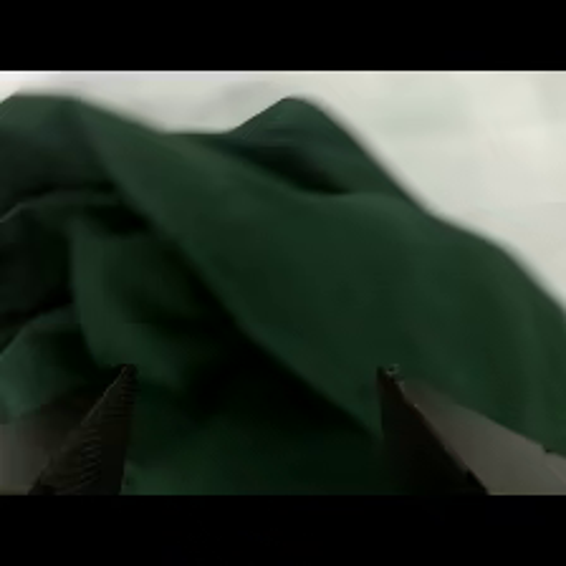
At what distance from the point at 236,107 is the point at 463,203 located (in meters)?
0.120

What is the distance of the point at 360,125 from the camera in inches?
11.71

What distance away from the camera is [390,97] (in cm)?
29.7

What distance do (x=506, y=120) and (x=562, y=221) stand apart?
5.6 cm

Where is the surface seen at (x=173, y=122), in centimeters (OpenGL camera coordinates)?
(-4.4, 8.4, -29.7)

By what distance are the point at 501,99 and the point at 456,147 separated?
3.2 centimetres

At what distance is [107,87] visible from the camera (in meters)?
0.298

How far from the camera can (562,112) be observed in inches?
11.63

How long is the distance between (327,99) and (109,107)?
0.347 feet

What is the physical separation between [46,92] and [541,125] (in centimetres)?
24.2

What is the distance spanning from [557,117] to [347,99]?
0.335ft

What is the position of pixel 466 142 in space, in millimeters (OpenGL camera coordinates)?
(99, 73, -296)

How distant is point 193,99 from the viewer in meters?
0.297

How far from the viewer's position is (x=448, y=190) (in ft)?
0.970

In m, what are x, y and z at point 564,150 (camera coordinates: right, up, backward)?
(0.146, 0.069, -0.295)

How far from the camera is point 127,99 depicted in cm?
29.8

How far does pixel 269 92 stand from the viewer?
0.972 feet

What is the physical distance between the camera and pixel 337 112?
29.6 centimetres
